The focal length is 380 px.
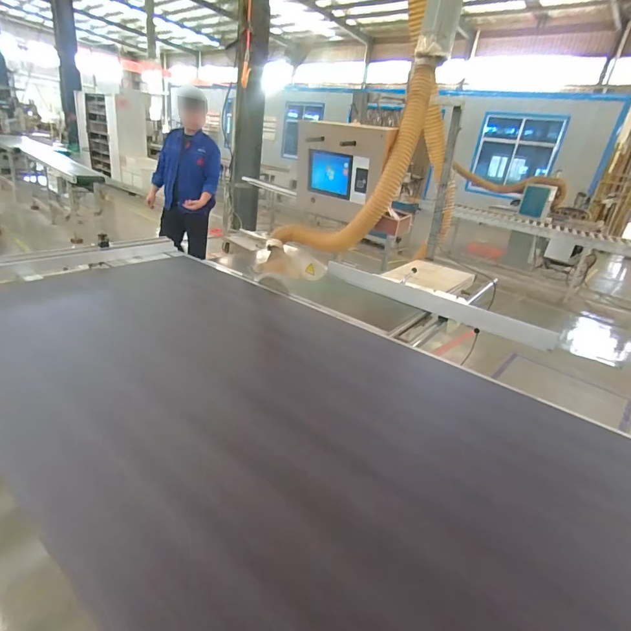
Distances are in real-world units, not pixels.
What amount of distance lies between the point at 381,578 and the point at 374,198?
1.27 metres

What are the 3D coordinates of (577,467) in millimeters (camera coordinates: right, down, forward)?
(686, 398, 1003)

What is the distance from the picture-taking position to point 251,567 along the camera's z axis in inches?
26.78

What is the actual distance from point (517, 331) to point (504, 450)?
908mm

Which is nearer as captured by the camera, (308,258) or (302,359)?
(302,359)

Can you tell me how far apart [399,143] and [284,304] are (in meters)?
0.85

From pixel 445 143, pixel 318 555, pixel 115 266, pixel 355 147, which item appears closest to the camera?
pixel 318 555

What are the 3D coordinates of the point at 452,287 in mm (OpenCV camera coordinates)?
(864, -177, 2412)

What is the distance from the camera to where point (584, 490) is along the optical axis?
96.1 centimetres

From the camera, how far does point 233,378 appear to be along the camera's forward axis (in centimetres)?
116.3

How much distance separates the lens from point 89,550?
65.7cm

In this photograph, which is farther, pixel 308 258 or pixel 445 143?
pixel 445 143

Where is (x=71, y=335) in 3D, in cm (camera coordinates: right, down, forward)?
(-83.6, 6.8, 131.4)

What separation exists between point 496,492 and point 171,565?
2.626 ft

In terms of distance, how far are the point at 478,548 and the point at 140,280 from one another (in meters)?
1.81

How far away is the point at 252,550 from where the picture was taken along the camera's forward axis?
70.5 cm

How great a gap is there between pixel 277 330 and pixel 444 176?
1682 mm

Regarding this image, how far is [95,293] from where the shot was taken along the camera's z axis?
169.4cm

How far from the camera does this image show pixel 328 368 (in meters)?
1.31

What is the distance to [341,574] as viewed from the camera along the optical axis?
703mm

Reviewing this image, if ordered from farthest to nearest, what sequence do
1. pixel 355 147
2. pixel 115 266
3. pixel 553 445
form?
pixel 115 266, pixel 355 147, pixel 553 445

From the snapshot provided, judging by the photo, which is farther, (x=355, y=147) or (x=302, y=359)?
(x=355, y=147)

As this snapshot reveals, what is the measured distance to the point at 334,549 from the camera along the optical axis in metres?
0.75
